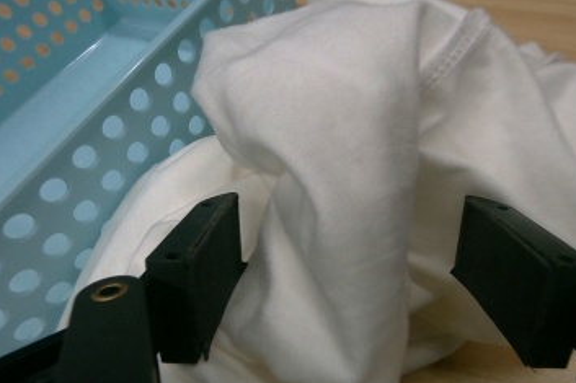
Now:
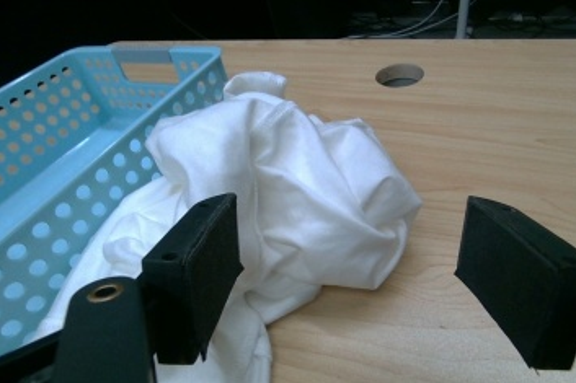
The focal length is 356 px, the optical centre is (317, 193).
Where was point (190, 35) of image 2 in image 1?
out of view
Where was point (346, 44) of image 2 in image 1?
out of view
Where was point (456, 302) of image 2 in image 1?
out of view
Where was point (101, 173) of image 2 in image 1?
[114, 127]
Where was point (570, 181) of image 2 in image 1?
out of view
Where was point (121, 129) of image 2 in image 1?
[136, 36]
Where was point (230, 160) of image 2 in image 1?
[399, 154]
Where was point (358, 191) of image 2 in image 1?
out of view
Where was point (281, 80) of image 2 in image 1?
out of view
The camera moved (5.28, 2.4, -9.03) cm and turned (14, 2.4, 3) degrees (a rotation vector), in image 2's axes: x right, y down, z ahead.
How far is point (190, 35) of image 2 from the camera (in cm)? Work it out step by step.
In image 1: out of view, so can't triangulate
Depth by eye ≈ 146.1 cm
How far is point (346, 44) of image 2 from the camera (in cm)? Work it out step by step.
In image 1: out of view, so can't triangulate
Depth by eye ≈ 44.9 cm
